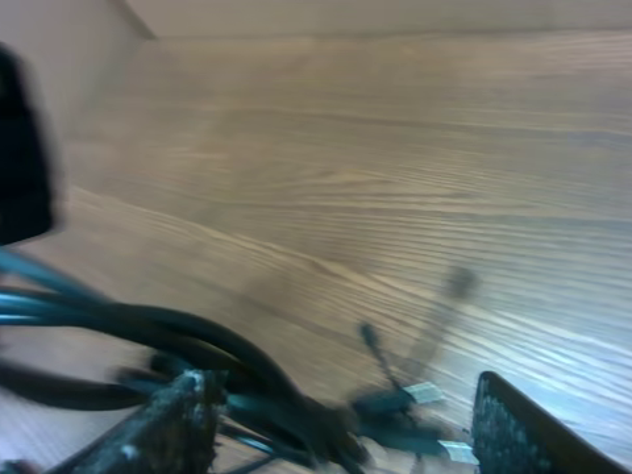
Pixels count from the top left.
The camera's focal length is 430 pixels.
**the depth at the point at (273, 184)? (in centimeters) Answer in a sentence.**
The range from the camera to the point at (273, 184) is 61 cm.

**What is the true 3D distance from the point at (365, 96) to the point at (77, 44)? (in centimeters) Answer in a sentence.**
The vector from the point at (365, 96) to the point at (77, 44) has a length of 68 cm.

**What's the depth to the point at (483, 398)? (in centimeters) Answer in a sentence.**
The depth of the point at (483, 398) is 9 cm.

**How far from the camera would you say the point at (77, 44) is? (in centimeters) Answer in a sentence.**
The point at (77, 44) lies at roughly 92 cm from the camera.

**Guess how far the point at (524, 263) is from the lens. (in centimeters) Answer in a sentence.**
The image puts the point at (524, 263) at a depth of 40 cm.

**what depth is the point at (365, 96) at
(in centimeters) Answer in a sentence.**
In camera coordinates, the point at (365, 96) has a depth of 61 cm.

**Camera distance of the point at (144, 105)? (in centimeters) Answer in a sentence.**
The estimated depth of the point at (144, 105) from the camera is 87 cm.

